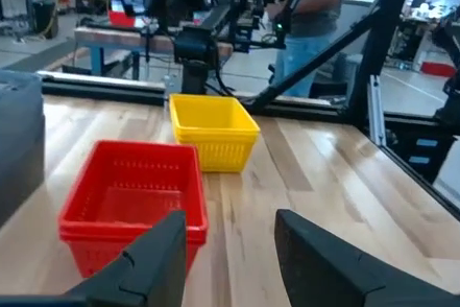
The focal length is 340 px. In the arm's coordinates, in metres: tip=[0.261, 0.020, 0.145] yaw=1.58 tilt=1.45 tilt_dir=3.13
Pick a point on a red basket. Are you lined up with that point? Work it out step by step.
Red basket: pixel (138, 184)
Where the gripper would land if lowered vertically: below the picture
Error right in the picture ≈ -0.074 m
Error up in the picture ≈ 0.258 m
Picture right, in the arm's axes = (cos(yaw), sin(yaw)) = (cos(1.58), sin(1.58)) = (-0.009, 1.000)
Picture up, in the arm's axes = (-sin(yaw), cos(yaw)) = (-1.000, -0.009)
Move = error right * picture right + error up * picture up = -0.074 * (-0.009, 1.000) + 0.258 * (-1.000, -0.009) = (-0.257, -0.076) m
Target = tip + move = (0.261, 0.020) + (-0.257, -0.076) = (0.004, -0.056) m
Length of the move = sqrt((-0.257)^2 + (-0.076)^2) = 0.268 m
Lined up (within 0.02 m)? 0.268 >= 0.02, so no
